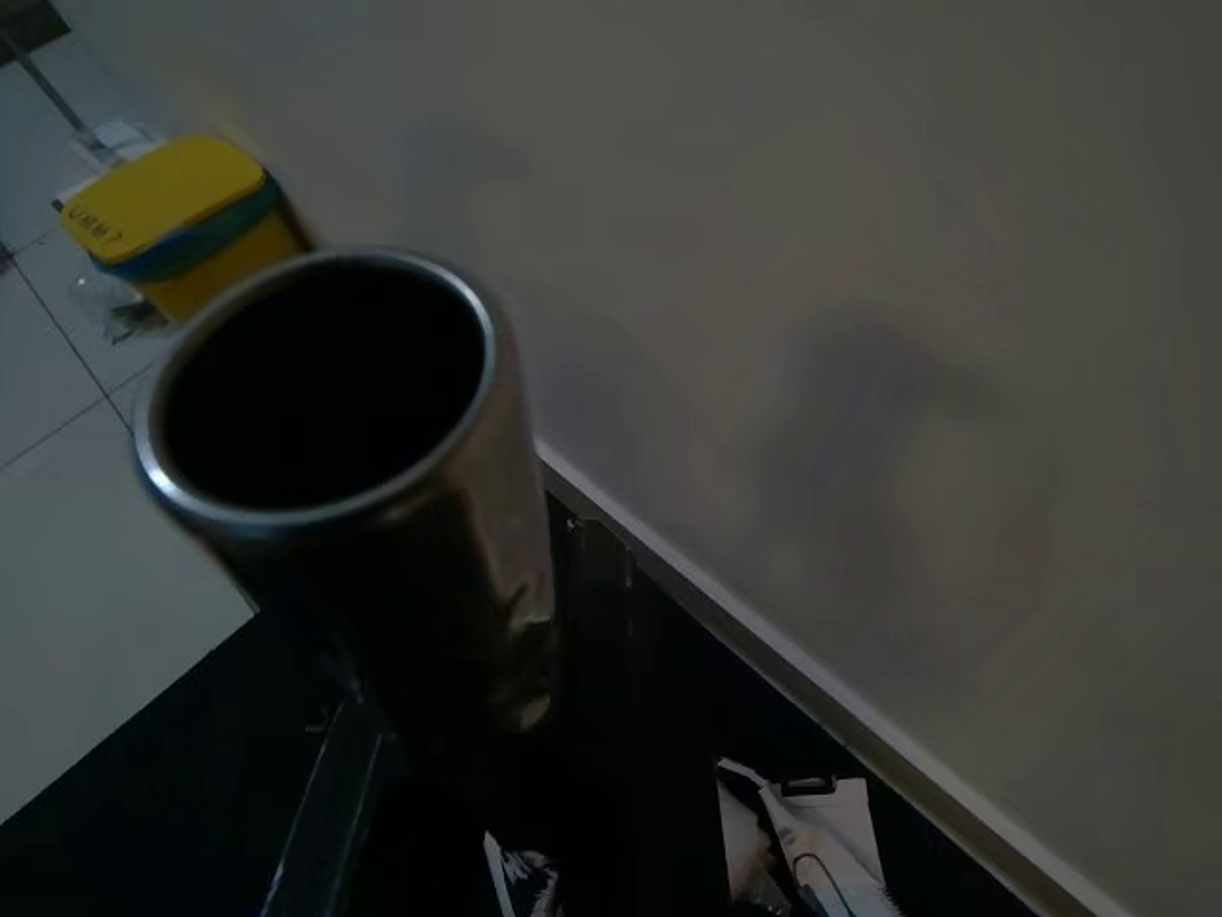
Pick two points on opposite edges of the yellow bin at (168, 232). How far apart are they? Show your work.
True size ≈ 22.7 cm
Endpoints: (104, 271), (266, 174)
Apparent size = √((266 - 104)² + (271 - 174)²) = 189 px
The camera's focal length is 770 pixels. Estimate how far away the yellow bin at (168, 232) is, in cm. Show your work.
Distance = focal length × true size / apparent size = 770 × 22.7 / 189 = 92.5 cm
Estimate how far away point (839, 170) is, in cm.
30.9
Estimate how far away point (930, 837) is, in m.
0.584
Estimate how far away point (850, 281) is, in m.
0.338
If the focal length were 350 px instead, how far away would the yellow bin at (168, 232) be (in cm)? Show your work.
Distance = focal length × true size / apparent size = 350 × 22.7 / 189 = 42.0 cm
